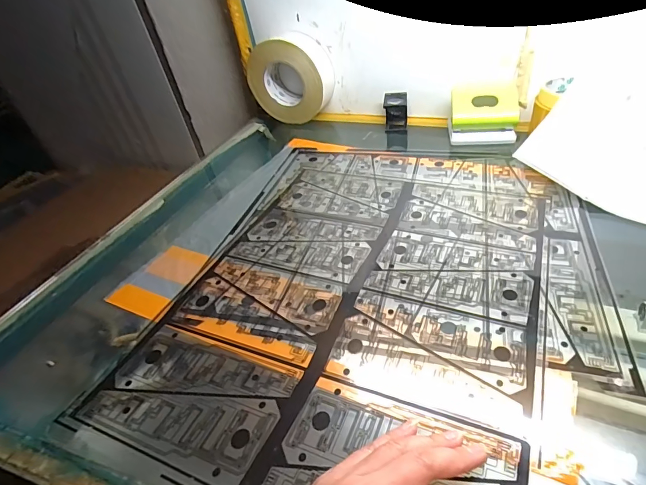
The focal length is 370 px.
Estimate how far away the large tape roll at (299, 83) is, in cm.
66.8
